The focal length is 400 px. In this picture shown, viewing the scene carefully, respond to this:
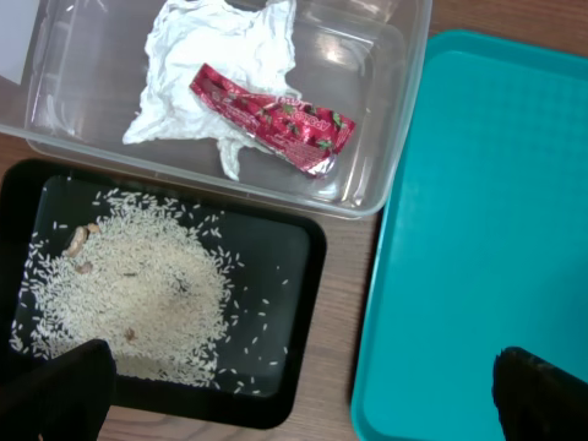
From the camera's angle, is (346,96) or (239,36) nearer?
(239,36)

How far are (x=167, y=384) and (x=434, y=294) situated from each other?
26.7 cm

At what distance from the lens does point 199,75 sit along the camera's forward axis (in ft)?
1.07

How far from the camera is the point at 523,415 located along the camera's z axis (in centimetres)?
8.2

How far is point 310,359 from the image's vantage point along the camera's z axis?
1.246 ft

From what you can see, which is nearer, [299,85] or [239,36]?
[239,36]

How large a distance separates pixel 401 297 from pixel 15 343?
14.06 inches

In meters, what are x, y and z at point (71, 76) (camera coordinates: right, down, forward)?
(-0.200, -0.130, 0.363)

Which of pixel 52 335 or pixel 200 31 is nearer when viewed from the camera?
pixel 200 31

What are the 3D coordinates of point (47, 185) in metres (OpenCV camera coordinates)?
(-0.222, -0.031, 0.362)

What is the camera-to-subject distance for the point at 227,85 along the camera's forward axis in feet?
1.08

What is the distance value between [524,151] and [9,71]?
0.47 metres

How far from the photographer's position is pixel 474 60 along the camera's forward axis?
38.7 centimetres

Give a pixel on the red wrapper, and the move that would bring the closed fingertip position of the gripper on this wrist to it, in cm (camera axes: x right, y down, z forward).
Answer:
(275, 119), offset (-1.8, -11.9, 24.1)

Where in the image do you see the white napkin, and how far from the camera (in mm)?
(201, 61), 334 mm

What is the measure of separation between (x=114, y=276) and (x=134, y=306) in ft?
0.11

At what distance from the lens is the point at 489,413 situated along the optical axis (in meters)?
0.39

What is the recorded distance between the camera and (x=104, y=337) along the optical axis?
1.197 ft

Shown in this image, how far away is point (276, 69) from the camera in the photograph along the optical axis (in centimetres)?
33.9
